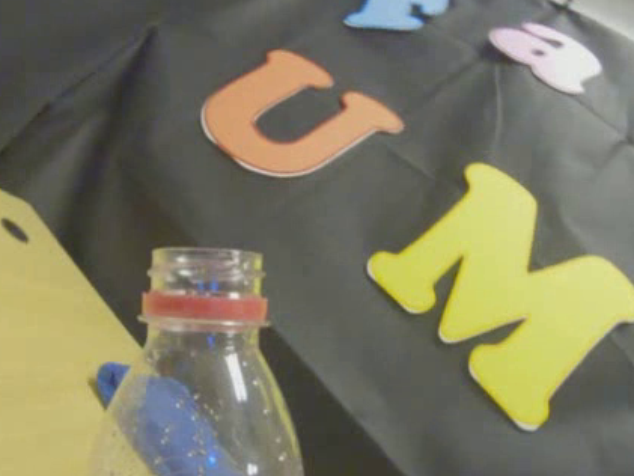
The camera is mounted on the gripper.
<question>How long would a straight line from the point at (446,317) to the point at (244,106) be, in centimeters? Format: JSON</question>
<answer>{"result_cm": 49}</answer>
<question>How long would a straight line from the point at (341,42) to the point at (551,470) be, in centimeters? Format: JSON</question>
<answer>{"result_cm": 84}</answer>
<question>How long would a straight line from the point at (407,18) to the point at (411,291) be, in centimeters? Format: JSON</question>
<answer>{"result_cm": 61}</answer>
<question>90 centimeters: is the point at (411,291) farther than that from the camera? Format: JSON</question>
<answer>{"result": false}</answer>
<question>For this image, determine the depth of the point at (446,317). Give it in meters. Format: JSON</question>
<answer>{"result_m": 0.70}</answer>
